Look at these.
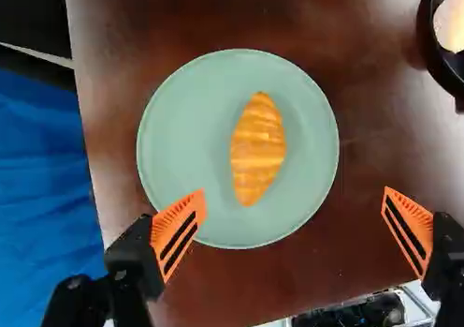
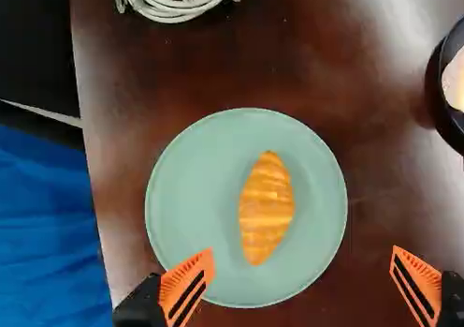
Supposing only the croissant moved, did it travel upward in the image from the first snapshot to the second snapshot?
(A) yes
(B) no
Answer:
B
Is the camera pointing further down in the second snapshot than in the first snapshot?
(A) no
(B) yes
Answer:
A
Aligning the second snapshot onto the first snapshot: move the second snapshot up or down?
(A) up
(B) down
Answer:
A
